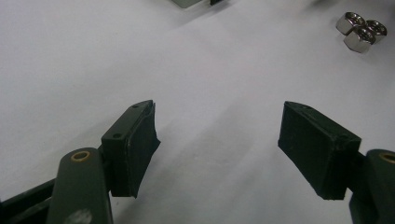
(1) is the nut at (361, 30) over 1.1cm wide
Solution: yes
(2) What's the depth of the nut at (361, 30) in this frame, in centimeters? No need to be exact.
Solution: 19cm, roughly.
